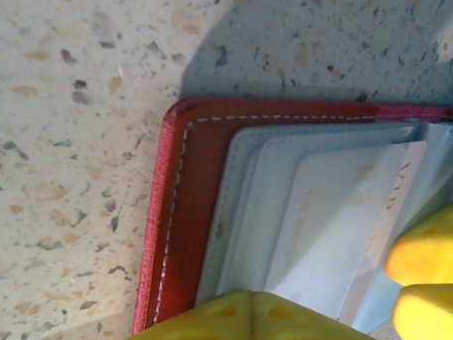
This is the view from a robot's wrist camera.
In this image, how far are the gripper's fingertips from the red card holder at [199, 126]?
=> 5 cm.
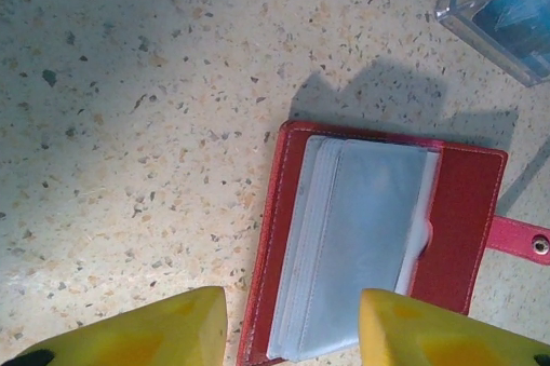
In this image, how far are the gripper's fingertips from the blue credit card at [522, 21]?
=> 19 cm.
